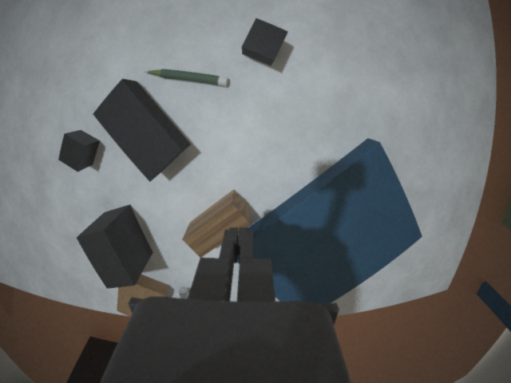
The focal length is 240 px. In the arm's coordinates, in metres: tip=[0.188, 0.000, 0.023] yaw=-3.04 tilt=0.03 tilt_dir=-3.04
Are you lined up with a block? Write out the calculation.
Block: pixel (215, 223)
Spot straight below the gripper: (241, 192)
Error right in the image ~ -0.027 m
Error up in the image ~ -0.019 m
Image right, in the arm's axes = (cos(yaw), sin(yaw)) = (cos(-3.04), sin(-3.04)) = (-0.995, -0.101)
Image up, in the arm's axes = (-sin(yaw), cos(yaw)) = (0.101, -0.995)
Move = error right * image right + error up * image up = -0.027 * (-0.995, -0.101) + (-0.019) * (0.101, -0.995) = (0.025, 0.022) m
New position = tip + move = (0.188, 0.000) + (0.025, 0.022) = (0.213, 0.022) m
Length of the move = sqrt(0.025**2 + 0.022**2) = 0.033 m
Lined up (within 0.02 m)? 0.033 >= 0.02, so no
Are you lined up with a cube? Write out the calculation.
Cube: pixel (263, 41)
Spot straight below the gripper: (241, 192)
Error right in the image ~ 0.021 m
Error up in the image ~ 0.164 m
Image right, in the arm's axes = (cos(yaw), sin(yaw)) = (cos(-3.04), sin(-3.04)) = (-0.995, -0.101)
Image up, in the arm's axes = (-sin(yaw), cos(yaw)) = (0.101, -0.995)
Move = error right * image right + error up * image up = 0.021 * (-0.995, -0.101) + 0.164 * (0.101, -0.995) = (-0.004, -0.165) m
New position = tip + move = (0.188, 0.000) + (-0.004, -0.165) = (0.184, -0.165) m
Length of the move = sqrt((-0.004)**2 + (-0.165)**2) = 0.165 m
Lined up (within 0.02 m)? 0.165 >= 0.02, so no
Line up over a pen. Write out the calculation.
Pen: pixel (190, 76)
Spot straight below the gripper: (241, 192)
Error right in the image ~ -0.054 m
Error up in the image ~ 0.132 m
Image right, in the arm's axes = (cos(yaw), sin(yaw)) = (cos(-3.04), sin(-3.04)) = (-0.995, -0.101)
Image up, in the arm's axes = (-sin(yaw), cos(yaw)) = (0.101, -0.995)
Move = error right * image right + error up * image up = -0.054 * (-0.995, -0.101) + 0.132 * (0.101, -0.995) = (0.067, -0.126) m
New position = tip + move = (0.188, 0.000) + (0.067, -0.126) = (0.255, -0.126) m
Length of the move = sqrt(0.067**2 + (-0.126)**2) = 0.143 m
Lined up to begin with (within 0.02 m)? 0.143 >= 0.02, so no
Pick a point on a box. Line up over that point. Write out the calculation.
Box: pixel (337, 228)
Spot straight below the gripper: (241, 192)
Error right in the image ~ 0.112 m
Error up in the image ~ -0.034 m
Image right, in the arm's axes = (cos(yaw), sin(yaw)) = (cos(-3.04), sin(-3.04)) = (-0.995, -0.101)
Image up, in the arm's axes = (-sin(yaw), cos(yaw)) = (0.101, -0.995)
Move = error right * image right + error up * image up = 0.112 * (-0.995, -0.101) + (-0.034) * (0.101, -0.995) = (-0.115, 0.023) m
New position = tip + move = (0.188, 0.000) + (-0.115, 0.023) = (0.073, 0.023) m
Length of the move = sqrt((-0.115)**2 + 0.023**2) = 0.117 m
Lined up to begin with (within 0.02 m)? 0.117 >= 0.02, so no
